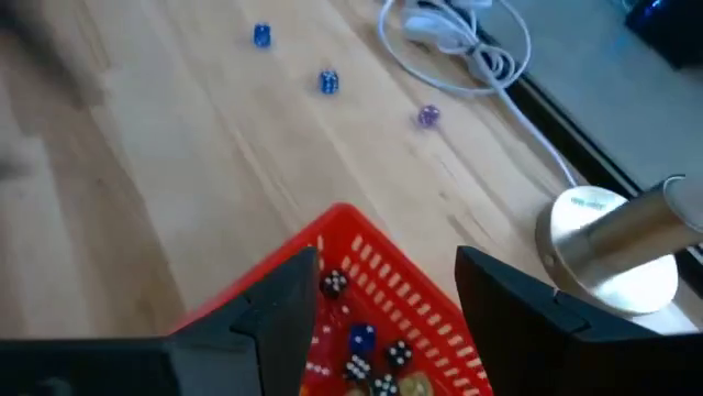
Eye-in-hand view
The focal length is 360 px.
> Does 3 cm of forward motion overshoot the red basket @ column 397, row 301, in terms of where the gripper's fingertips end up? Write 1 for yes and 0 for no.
0
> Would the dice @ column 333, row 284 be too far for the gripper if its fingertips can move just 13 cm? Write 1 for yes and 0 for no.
0
